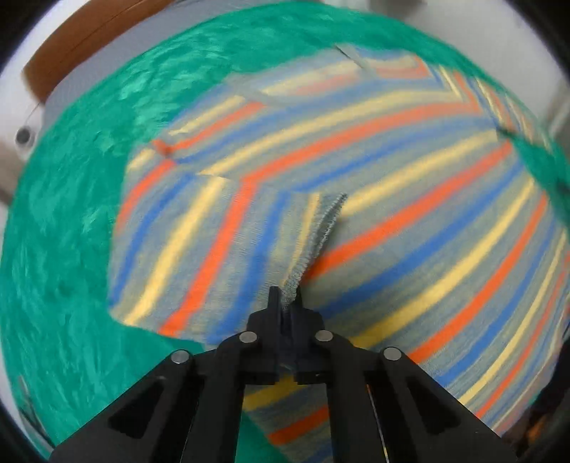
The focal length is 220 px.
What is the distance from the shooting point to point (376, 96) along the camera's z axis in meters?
0.168

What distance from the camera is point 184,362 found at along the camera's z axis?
6.1 cm

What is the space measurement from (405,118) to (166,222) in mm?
217

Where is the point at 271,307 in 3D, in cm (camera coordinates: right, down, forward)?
(-0.5, 3.2, 9.5)

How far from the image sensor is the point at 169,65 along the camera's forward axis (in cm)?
28.9

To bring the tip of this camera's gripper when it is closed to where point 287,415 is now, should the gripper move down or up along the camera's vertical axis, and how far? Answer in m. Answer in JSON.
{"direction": "down", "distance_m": 0.065}

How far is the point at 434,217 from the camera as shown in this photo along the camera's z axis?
120mm

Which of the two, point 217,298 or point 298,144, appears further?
point 298,144

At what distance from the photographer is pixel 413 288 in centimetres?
10.7

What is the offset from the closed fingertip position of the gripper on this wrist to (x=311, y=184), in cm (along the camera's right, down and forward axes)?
(1.9, -6.9, 0.9)

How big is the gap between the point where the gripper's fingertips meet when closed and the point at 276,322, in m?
0.045

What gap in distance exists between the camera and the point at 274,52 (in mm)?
234

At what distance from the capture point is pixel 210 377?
54 mm

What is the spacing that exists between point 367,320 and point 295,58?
29.7cm

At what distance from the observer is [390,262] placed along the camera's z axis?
114mm

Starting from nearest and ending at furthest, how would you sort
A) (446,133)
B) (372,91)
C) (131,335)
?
(131,335)
(446,133)
(372,91)

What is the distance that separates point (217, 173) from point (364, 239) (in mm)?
113

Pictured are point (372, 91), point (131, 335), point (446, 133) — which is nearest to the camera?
point (131, 335)

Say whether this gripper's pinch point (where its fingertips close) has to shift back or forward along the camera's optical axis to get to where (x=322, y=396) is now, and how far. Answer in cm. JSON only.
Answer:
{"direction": "back", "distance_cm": 3.5}

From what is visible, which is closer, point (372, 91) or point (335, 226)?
point (335, 226)

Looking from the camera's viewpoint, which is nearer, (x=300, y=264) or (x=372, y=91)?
(x=300, y=264)

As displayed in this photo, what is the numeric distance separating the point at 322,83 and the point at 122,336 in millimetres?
288

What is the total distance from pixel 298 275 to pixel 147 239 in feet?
0.370

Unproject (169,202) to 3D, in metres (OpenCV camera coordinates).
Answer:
(-0.085, -0.026, 0.147)

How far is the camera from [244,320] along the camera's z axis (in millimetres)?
113

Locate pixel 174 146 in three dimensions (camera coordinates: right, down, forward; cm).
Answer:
(-10.3, -8.6, 17.8)

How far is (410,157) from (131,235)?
0.737 feet
